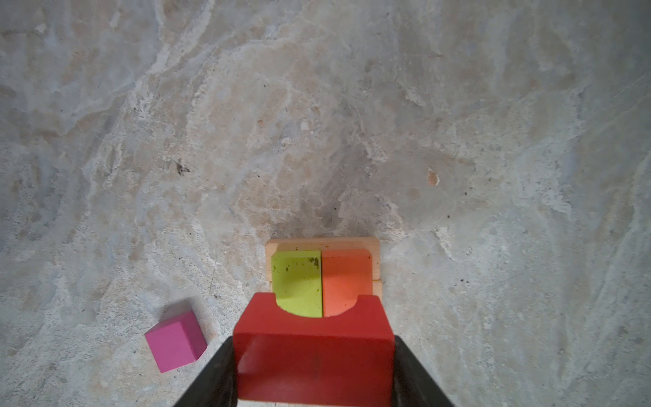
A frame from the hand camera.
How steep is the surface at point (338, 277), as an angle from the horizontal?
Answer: 1 deg
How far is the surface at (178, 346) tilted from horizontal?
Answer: 0 deg
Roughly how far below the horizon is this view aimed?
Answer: 88 deg
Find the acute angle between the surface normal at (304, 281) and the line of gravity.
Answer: 1 deg
